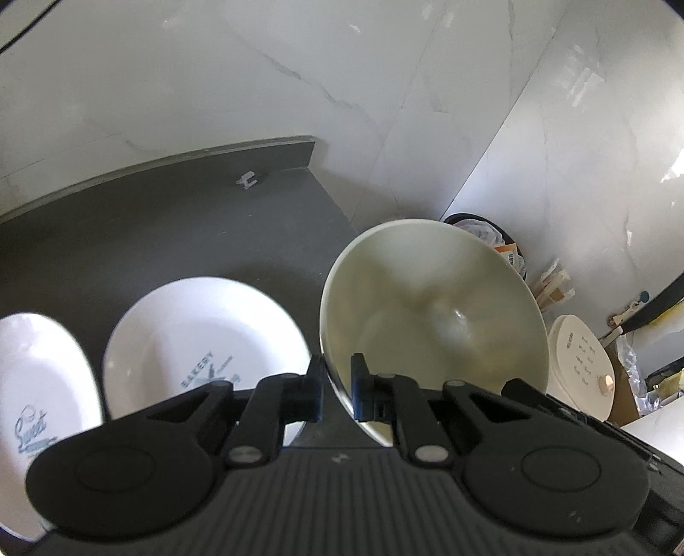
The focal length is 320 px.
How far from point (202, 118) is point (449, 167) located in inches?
24.02

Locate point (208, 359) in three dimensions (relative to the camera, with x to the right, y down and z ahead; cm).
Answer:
(-11.3, 6.4, 25.8)

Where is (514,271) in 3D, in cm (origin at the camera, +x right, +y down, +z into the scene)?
(12.2, -0.9, 19.8)

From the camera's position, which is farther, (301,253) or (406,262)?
(301,253)

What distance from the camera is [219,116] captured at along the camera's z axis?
325mm

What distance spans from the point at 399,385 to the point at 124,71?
0.356 m

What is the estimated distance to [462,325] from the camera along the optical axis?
0.718ft

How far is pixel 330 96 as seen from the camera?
15.28 inches

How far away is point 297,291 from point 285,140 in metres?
0.221

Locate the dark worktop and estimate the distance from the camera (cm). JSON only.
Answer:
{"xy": [170, 231], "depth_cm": 32.8}

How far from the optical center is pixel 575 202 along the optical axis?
59.0 cm

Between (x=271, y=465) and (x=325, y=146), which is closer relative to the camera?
(x=271, y=465)

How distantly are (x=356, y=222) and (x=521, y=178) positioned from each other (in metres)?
0.454

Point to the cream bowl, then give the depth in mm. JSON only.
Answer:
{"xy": [432, 308], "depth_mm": 225}

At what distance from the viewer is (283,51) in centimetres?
29.4

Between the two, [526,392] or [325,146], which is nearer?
[526,392]

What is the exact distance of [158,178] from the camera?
1.069 ft

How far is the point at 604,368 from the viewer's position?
0.419m

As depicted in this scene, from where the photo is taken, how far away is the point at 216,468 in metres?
0.053
